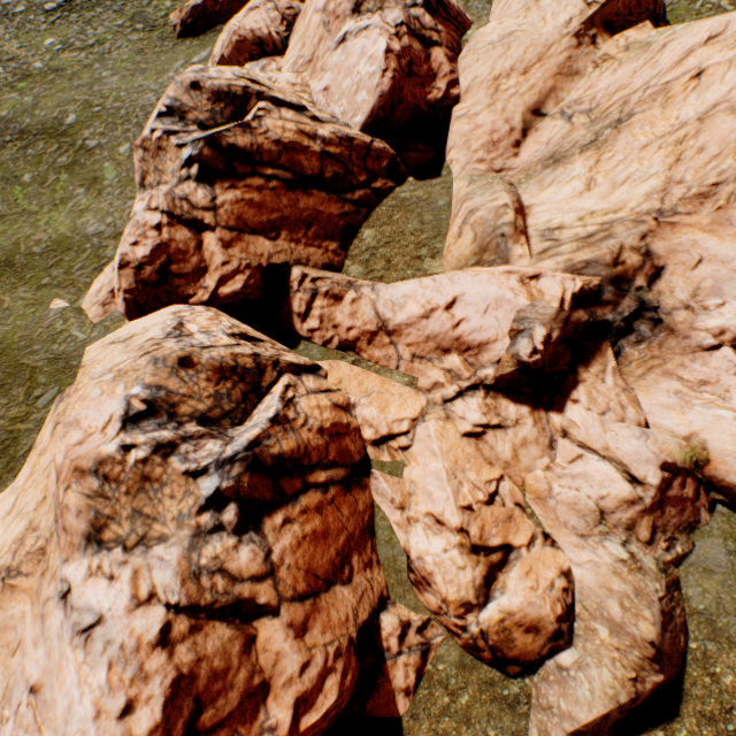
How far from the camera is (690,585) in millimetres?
12125

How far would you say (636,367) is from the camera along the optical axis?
47.4ft

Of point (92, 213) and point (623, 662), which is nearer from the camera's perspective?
point (623, 662)

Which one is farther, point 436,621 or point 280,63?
point 280,63

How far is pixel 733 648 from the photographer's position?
11.4 m

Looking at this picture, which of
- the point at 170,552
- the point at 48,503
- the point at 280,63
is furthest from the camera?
the point at 280,63

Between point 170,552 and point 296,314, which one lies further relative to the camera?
point 296,314

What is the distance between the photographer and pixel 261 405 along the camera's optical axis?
14070mm

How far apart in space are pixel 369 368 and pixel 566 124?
651 inches

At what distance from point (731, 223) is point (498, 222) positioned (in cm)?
838

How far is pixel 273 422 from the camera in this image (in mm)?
12883

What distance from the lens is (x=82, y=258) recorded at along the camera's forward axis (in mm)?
23422

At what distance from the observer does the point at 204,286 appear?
17906 mm

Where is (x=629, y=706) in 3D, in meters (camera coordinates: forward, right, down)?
(10.92, 7.76, 10.05)

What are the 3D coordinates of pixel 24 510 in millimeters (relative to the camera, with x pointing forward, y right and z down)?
(14422, -13453, 5566)

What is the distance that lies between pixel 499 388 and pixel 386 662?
1062cm

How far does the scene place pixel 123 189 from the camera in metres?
26.0

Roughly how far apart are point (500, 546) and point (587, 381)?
284 inches

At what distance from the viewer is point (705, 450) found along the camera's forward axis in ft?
41.5

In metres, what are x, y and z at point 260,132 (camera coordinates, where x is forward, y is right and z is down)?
(18.81, -5.50, -12.02)

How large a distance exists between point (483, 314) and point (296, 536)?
1118cm

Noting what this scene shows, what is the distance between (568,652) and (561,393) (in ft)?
28.4

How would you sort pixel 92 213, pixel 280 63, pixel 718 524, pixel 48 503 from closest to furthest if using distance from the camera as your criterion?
pixel 718 524 → pixel 48 503 → pixel 92 213 → pixel 280 63
